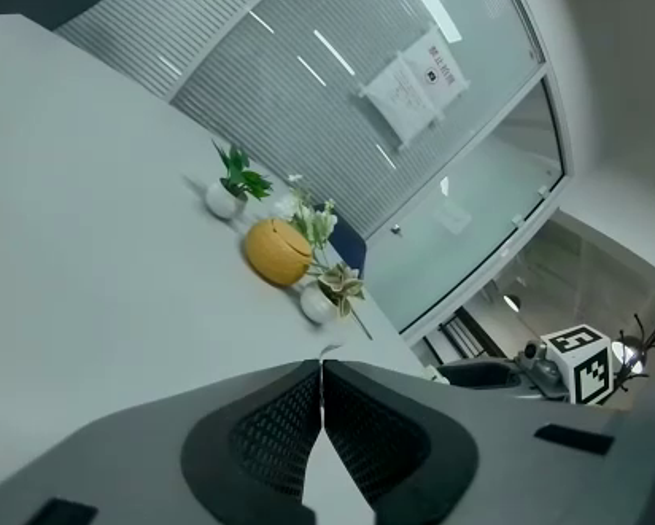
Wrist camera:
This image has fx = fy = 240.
- the spot at [506, 239] depth value (cm): 160
- the spot at [341, 193] camera range (cm): 110
- the spot at [145, 188] depth estimate (cm): 24
- the spot at [102, 148] distance from lens (cm): 21
